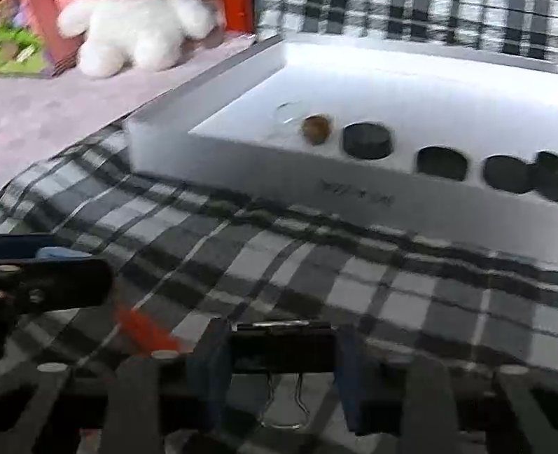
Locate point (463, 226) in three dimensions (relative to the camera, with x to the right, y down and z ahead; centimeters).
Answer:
(8.9, 0.0, 24.1)

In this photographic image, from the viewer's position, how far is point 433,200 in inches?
9.51

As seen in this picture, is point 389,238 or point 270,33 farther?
point 270,33

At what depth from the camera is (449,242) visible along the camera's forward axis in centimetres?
24.9

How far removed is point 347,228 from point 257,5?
0.42 metres

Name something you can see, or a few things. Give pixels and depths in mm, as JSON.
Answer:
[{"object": "box", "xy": [358, 188], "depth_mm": 259}, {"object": "black binder clip", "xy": [281, 347], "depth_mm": 131}]

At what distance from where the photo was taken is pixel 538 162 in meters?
0.28

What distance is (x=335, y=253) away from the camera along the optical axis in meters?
0.25

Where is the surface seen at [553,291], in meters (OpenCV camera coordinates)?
(0.126, 0.030, 0.215)

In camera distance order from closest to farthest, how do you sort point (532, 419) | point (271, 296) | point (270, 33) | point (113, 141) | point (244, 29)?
point (532, 419) < point (271, 296) < point (113, 141) < point (270, 33) < point (244, 29)

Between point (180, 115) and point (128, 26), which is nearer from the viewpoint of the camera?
point (180, 115)

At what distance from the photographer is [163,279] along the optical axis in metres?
0.25

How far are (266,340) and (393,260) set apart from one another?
124 millimetres

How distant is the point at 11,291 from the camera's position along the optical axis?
0.476ft

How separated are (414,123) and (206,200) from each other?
162 millimetres

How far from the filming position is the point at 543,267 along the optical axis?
0.23 meters

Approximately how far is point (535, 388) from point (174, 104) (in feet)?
1.06

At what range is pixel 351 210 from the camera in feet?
0.88
